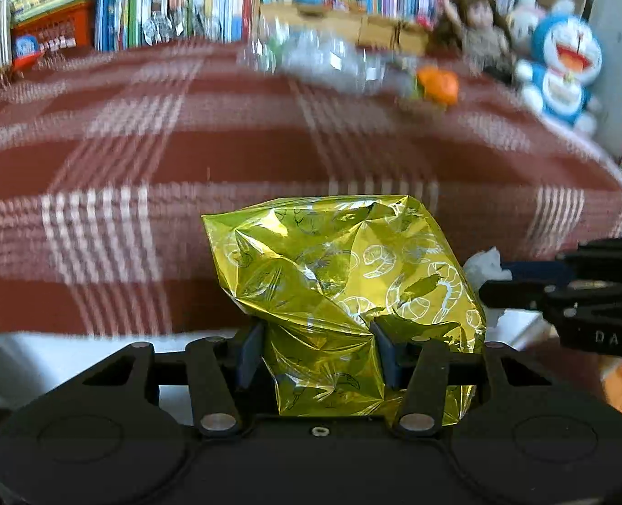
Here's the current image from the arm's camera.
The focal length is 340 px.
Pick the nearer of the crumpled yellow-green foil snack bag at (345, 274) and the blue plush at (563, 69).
the crumpled yellow-green foil snack bag
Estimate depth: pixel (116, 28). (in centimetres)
about 53.4cm
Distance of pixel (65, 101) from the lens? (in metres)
about 0.309m
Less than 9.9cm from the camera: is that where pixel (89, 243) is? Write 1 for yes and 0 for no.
0
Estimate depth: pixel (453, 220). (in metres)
about 0.260m
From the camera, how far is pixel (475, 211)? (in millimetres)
about 260mm
